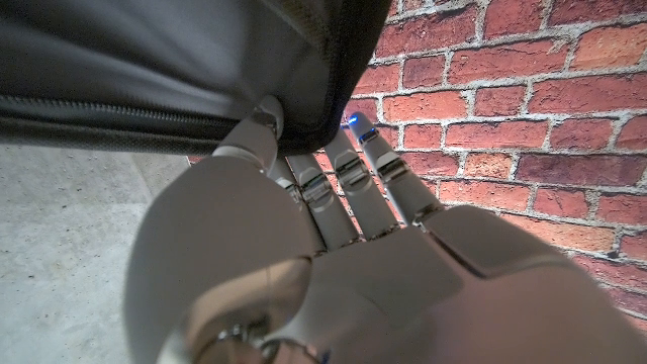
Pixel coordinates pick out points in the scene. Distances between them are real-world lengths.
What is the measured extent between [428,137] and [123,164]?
98.9cm

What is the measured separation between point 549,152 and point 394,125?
31.3 centimetres

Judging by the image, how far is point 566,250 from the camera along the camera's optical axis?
509 mm

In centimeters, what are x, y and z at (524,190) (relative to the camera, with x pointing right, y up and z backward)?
(46.4, -0.7, -50.7)

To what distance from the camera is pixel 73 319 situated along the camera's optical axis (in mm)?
733

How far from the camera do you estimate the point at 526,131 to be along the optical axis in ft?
1.540

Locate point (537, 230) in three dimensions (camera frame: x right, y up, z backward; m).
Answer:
(0.507, -0.091, -0.521)

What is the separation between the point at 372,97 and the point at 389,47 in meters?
0.104

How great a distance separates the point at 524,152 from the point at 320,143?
568 mm

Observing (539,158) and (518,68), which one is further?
(539,158)

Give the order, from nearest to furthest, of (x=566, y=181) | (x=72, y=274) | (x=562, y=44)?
(x=562, y=44) → (x=566, y=181) → (x=72, y=274)

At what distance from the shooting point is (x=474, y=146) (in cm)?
51.7

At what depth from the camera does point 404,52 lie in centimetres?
49.1

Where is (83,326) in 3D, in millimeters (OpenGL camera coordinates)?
(-792, -429, -758)

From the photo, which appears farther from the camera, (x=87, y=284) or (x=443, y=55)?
(x=87, y=284)

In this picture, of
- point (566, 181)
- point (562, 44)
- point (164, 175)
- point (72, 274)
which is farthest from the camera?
point (164, 175)

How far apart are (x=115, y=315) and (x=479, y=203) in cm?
126.2

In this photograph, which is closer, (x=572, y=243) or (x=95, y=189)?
(x=572, y=243)

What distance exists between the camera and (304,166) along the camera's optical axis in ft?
0.420

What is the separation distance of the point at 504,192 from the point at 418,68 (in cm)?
33.5

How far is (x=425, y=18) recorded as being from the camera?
17.91 inches

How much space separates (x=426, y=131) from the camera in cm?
54.6

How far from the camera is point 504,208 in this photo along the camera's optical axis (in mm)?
539
